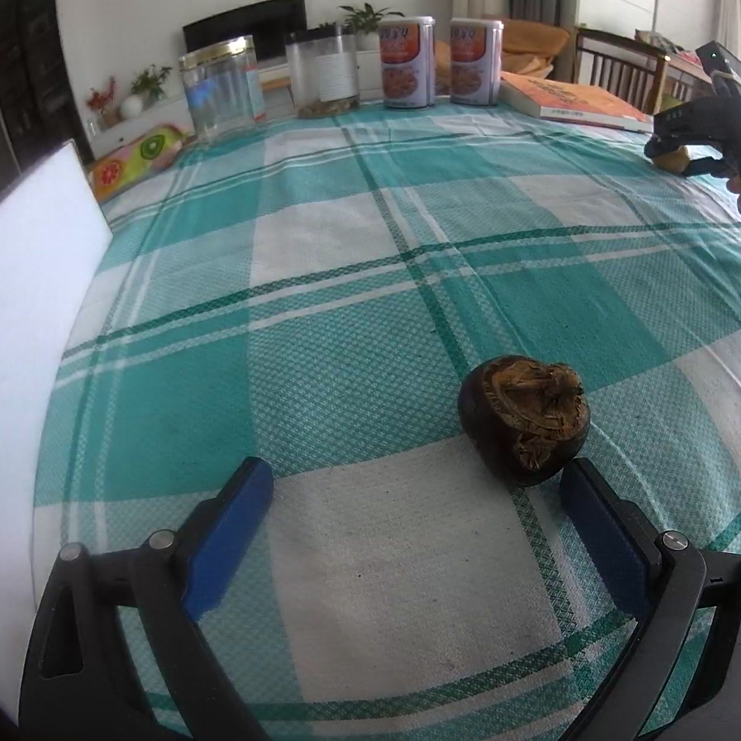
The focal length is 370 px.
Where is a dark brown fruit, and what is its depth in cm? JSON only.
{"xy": [523, 420], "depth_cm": 9.8}
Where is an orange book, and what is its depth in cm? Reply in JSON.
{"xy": [578, 100], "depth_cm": 35.6}
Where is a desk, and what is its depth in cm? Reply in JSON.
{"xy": [357, 276], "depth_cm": 17.1}
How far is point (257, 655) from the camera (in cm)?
7.6
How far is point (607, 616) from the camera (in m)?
0.08
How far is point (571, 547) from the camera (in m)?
0.10
